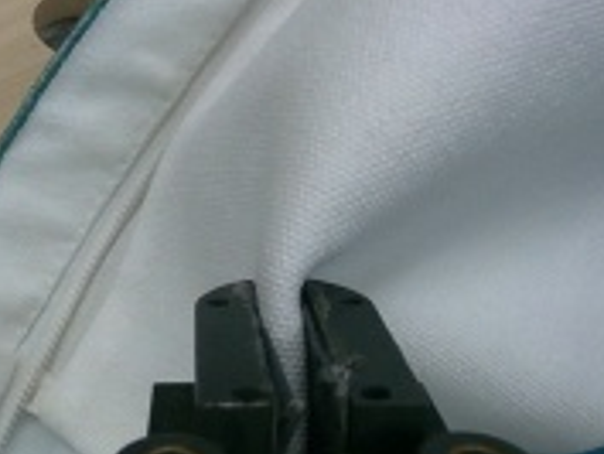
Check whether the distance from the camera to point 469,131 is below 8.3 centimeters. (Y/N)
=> N.
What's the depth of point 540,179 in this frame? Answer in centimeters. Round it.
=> 13 centimeters.
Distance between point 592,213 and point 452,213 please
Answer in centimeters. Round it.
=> 3 centimeters.
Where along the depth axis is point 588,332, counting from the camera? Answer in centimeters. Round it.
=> 13 centimeters.
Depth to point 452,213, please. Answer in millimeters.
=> 128 millimeters.
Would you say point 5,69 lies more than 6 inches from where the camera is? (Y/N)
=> Y.
